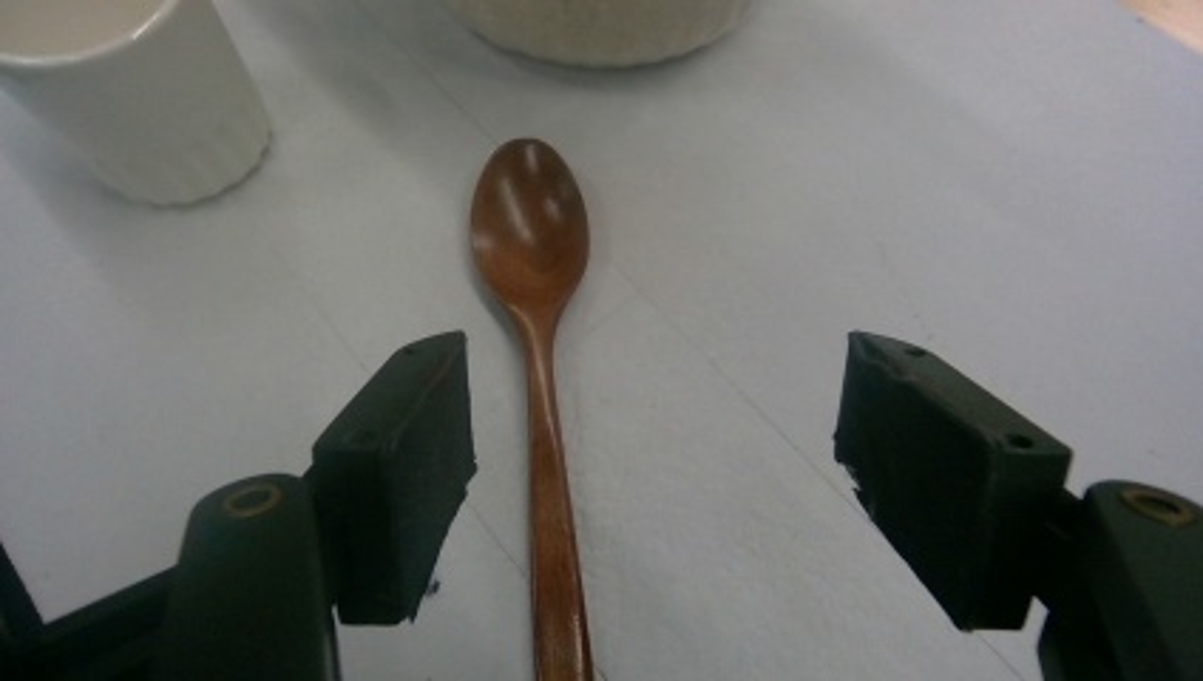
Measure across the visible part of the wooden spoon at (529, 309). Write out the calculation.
Physical size ~ 15.7 cm
Edges: (528, 140), (531, 614)
Apparent size = sqrt((531 - 528)**2 + (614 - 140)**2) = 474 px
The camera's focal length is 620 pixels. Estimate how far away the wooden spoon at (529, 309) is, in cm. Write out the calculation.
Depth = focal length * physical size / apparent size = 620 * 15.7 / 474 = 20.5 cm
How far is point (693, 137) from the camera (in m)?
0.255
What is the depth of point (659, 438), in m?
0.206
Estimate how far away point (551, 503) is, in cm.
19.0
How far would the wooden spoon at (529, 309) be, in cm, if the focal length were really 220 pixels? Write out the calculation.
Depth = focal length * physical size / apparent size = 220 * 15.7 / 474 = 7.3 cm
